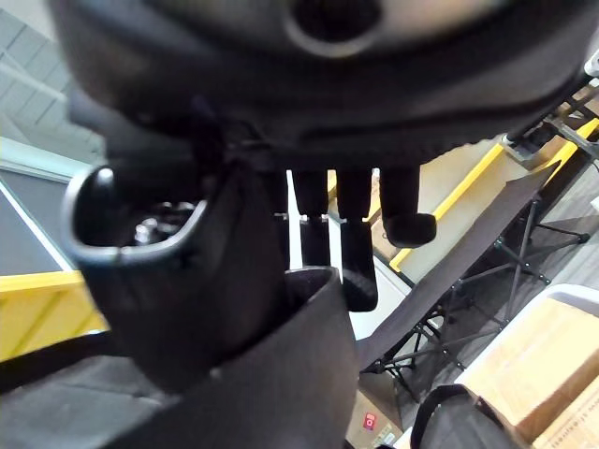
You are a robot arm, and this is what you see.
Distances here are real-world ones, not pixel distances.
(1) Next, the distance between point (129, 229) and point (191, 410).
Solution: ~0.040 meters.
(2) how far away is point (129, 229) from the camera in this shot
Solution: ~0.063 meters.
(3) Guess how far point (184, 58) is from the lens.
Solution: ~0.048 meters.
